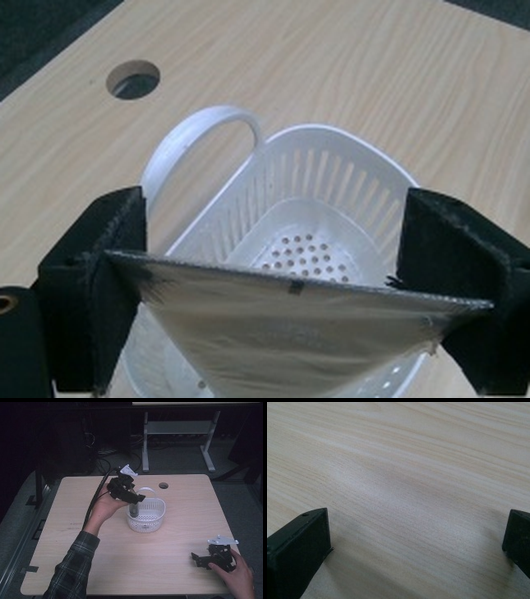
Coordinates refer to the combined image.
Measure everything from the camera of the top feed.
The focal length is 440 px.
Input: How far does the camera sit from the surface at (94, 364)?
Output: roughly 7.0 cm
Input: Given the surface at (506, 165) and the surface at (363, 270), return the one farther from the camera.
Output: the surface at (506, 165)
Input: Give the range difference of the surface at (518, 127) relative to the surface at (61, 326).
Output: roughly 29.8 cm
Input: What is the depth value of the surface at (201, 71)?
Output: roughly 39.1 cm
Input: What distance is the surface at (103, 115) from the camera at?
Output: roughly 36.6 cm
